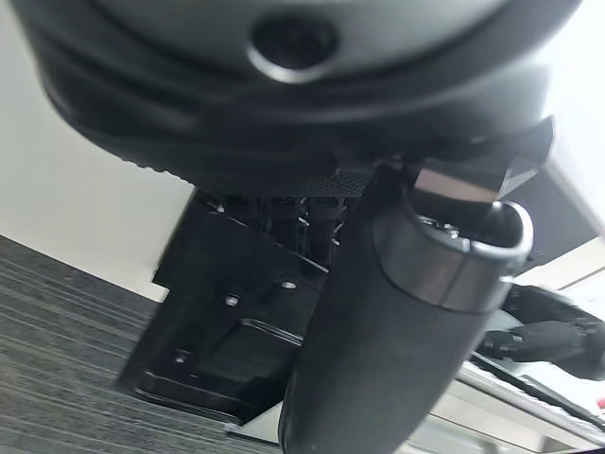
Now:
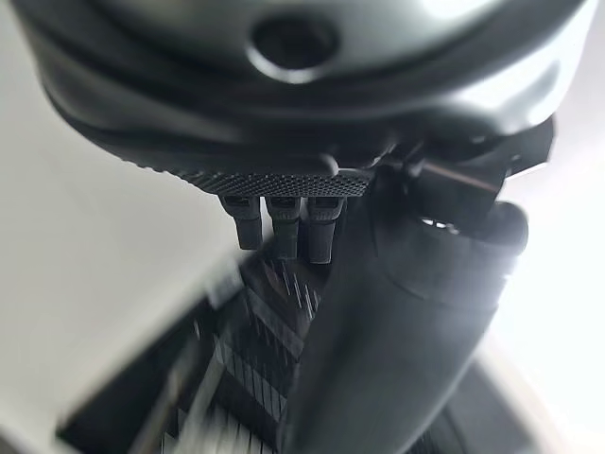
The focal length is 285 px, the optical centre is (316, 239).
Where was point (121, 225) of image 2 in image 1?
hidden
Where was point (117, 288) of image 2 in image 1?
hidden
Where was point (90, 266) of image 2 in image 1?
hidden
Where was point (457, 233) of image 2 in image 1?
moved
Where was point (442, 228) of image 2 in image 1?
moved
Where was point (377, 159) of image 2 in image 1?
on the gripper
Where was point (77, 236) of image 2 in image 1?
hidden
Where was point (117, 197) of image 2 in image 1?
hidden
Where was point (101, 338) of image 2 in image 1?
[169, 218]
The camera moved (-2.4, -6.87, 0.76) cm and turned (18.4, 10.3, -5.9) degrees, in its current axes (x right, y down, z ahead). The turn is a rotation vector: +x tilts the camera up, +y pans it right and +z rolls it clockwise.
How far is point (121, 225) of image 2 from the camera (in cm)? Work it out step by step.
Same point in image 1: hidden, so can't triangulate
Depth by eye: about 39.1 cm
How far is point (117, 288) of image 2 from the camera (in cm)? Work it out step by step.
Same point in image 1: hidden, so can't triangulate
Depth by eye: about 43.3 cm
